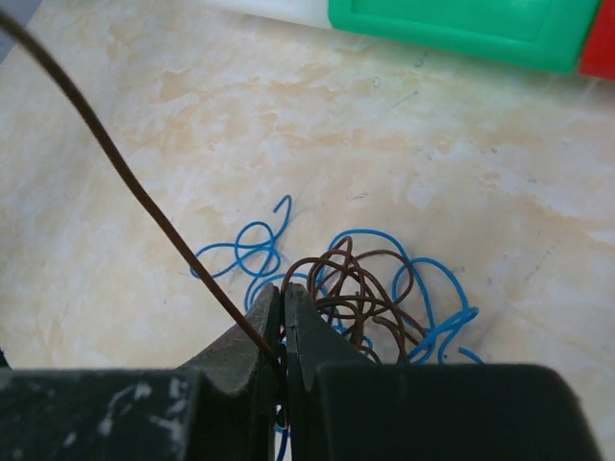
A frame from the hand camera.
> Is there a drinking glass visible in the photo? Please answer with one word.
No
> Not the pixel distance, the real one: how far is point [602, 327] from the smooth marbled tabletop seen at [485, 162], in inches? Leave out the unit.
3.2
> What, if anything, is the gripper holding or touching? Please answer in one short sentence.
The gripper appears to be holding a brown strand between its dark fingers.
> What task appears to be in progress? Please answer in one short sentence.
The gripper appears to be picking up or untangling tangled strands on a table.
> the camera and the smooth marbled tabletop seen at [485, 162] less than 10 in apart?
yes
